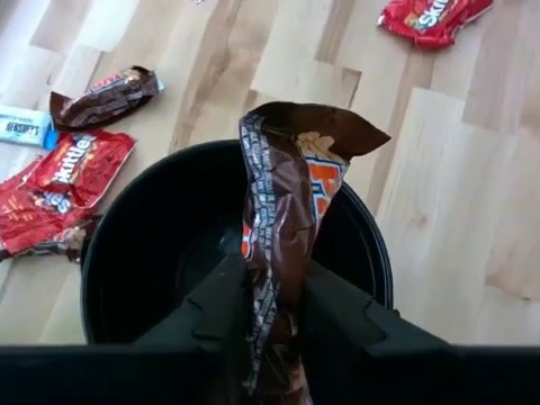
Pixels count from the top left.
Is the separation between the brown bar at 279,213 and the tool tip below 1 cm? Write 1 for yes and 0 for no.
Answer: 0
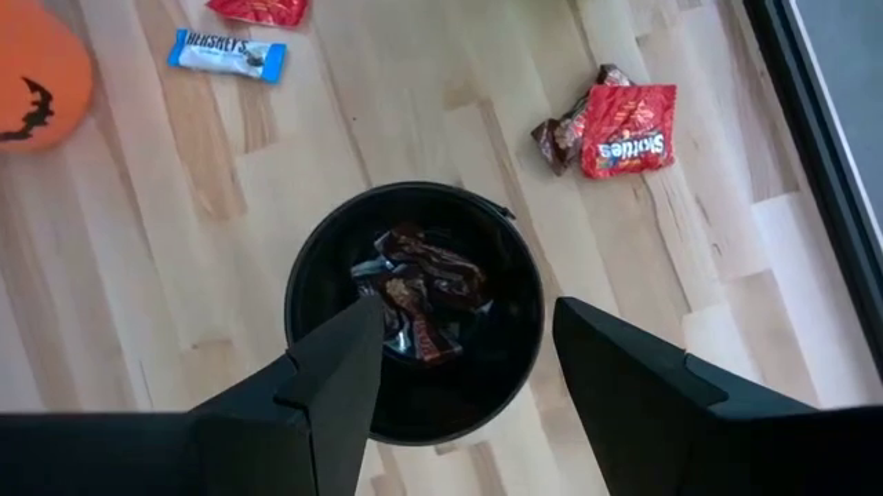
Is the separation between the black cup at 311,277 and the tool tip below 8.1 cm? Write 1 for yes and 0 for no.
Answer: 0
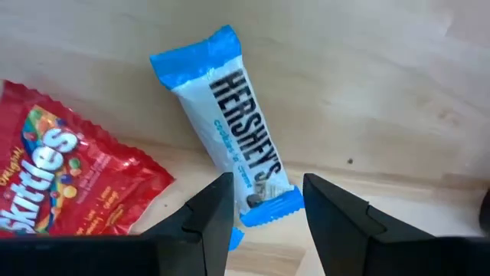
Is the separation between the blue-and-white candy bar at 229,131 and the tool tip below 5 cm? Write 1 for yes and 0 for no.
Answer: 1
